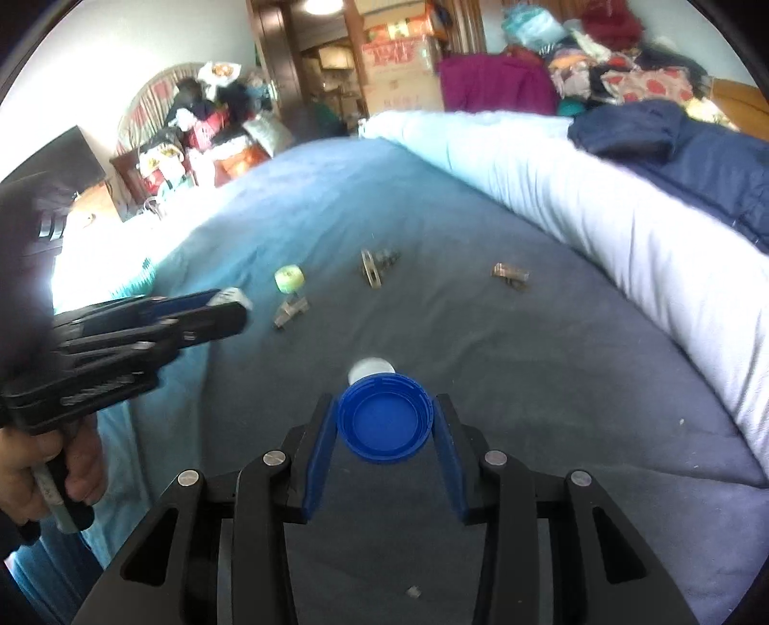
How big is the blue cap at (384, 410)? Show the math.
Physical span ≈ 3.8 cm
Endpoints: (354, 454), (408, 377)
Span in the image = √((408 − 354)² + (454 − 377)²) = 94 px
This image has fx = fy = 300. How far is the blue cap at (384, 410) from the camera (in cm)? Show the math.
Depth = focal length × physical span / span in the image = 300 × 3.8 / 94 = 12.1 cm
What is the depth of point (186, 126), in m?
1.127
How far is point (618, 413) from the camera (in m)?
0.144
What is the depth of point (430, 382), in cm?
19.2
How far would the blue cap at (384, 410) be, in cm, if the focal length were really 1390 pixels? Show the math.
Depth = focal length × physical span / span in the image = 1390 × 3.8 / 94 = 56.2 cm
